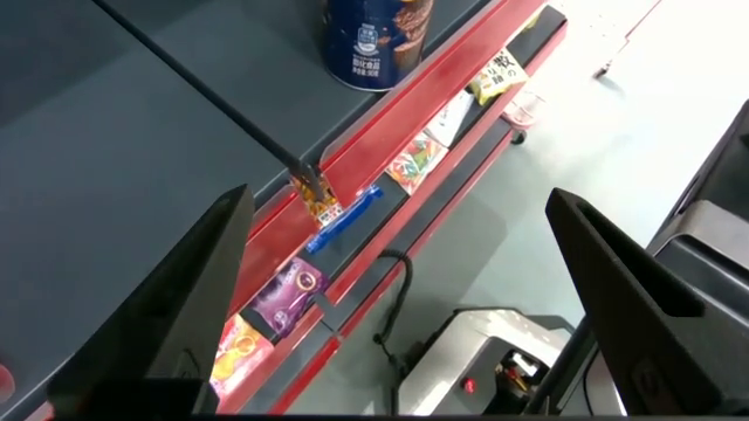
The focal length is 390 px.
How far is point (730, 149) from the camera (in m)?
0.438
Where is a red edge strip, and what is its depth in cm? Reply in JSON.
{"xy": [355, 167], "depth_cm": 25.3}
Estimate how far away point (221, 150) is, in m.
0.232
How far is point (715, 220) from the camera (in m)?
0.383
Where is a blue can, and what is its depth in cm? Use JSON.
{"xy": [376, 28], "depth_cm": 20.7}
